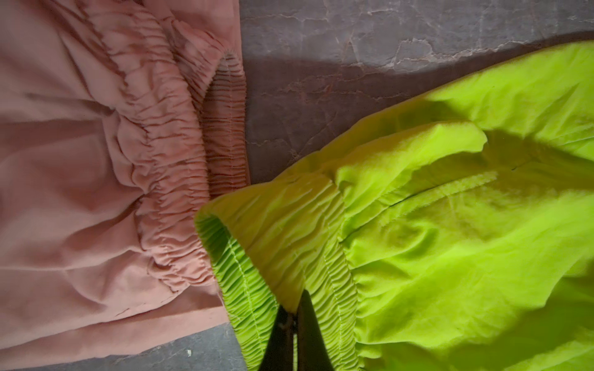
Prompt: Under 7 centimetres from the camera, the point at x=167, y=208?
Response: No.

Prompt: Under 12 centimetres from the camera, the point at x=491, y=49?
Response: No.

Prompt: Under 9 centimetres from the camera, the point at x=201, y=154?
Response: No.

Prompt: Under 10 centimetres from the camera, the point at x=370, y=15?
Response: No.

Prompt: Under 15 centimetres from the camera, the point at x=307, y=251?
Response: Yes.

Prompt: Under 10 centimetres from the camera, the point at x=525, y=118?
Response: No.

